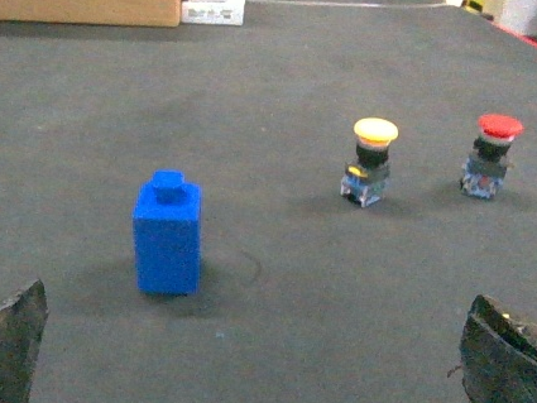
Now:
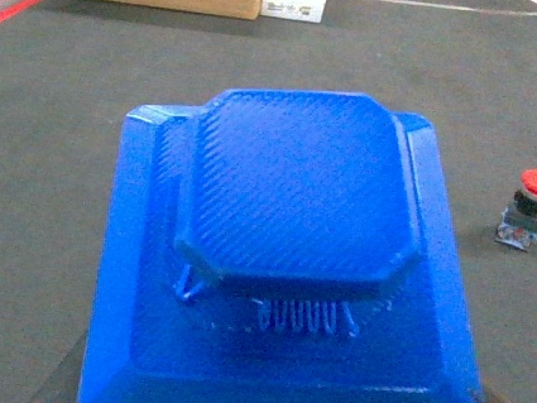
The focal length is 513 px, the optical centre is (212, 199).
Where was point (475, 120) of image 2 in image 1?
[411, 93]
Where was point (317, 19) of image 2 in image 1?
[239, 22]
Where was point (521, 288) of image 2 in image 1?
[499, 233]
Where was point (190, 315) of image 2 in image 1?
moved
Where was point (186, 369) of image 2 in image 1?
moved
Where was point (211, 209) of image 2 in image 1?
moved
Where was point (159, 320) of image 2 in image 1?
moved
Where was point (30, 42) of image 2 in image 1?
out of view
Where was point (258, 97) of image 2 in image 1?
moved
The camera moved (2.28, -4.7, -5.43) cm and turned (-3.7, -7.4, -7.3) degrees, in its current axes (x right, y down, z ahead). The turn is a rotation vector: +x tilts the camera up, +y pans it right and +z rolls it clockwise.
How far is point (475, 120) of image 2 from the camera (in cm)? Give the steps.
Same point in image 1: (411, 93)
Lens distortion: small
Without the rotation = (411, 93) rotated by (3.7, 7.4, 7.3) degrees = (511, 83)
Shift in y = 83 - 120 = -37 px
Pixels from centre = 83 - 199 = -116 px
Depth = (focal length · move down - pixels from centre · move ahead) / shift = (513 · (-4.7) - (-116) · (-5.43)) / (-37) = (-2411.1 - 629.88) / (-37) = -3040.98 / (-37) = 82.2 cm
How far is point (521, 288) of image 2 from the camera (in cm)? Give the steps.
Same point in image 1: (499, 233)
Lens distortion: small
Without the rotation = (499, 233) rotated by (3.7, 7.4, 7.3) degrees = (586, 245)
Shift in x = 586 - 521 = 65 px
Pixels from centre = 586 - 212 = 374 px
Depth = (focal length · move right - pixels from centre · move ahead) / shift = (513 · 2.28 - 374 · (-5.43)) / 65 = (1169.64 - (-2030.82)) / 65 = 3200.46 / 65 = 49.2 cm
